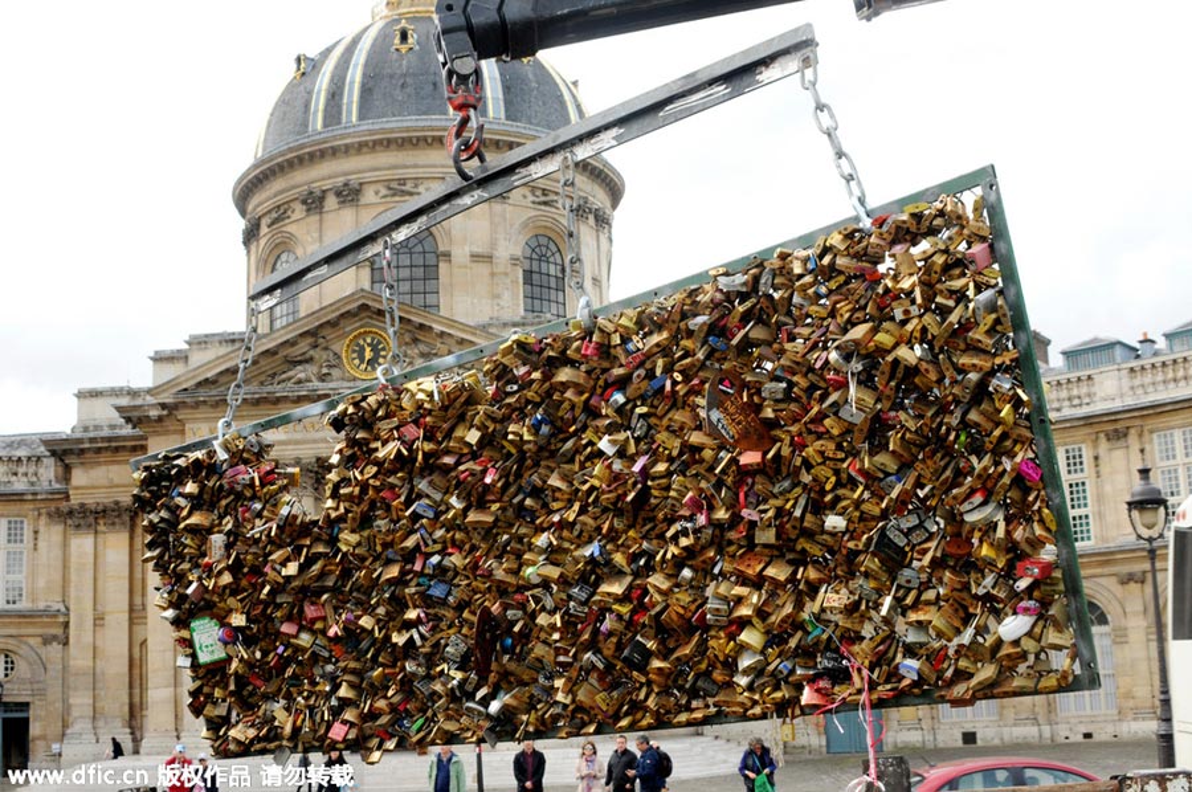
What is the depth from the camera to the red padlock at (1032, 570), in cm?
387.9
